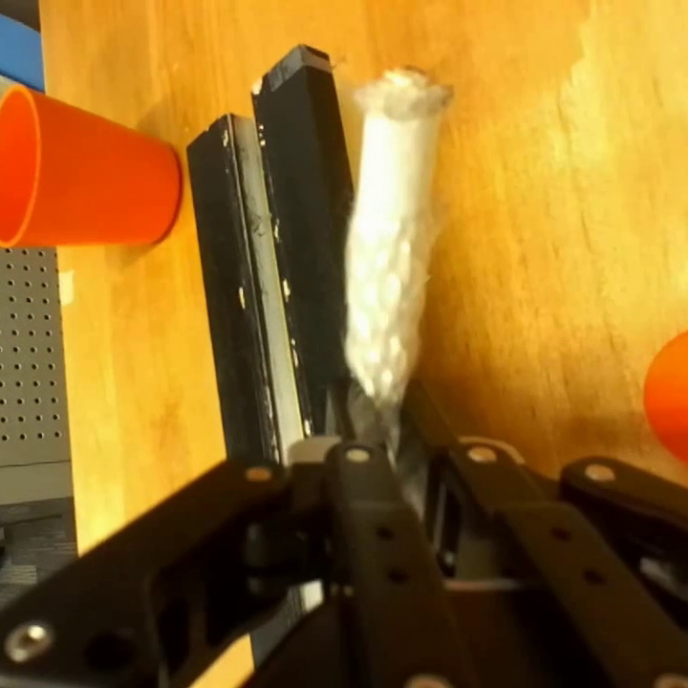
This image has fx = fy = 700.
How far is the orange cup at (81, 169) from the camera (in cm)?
34.0
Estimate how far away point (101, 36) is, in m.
0.451
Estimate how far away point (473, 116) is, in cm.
23.3
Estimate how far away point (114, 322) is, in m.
0.435
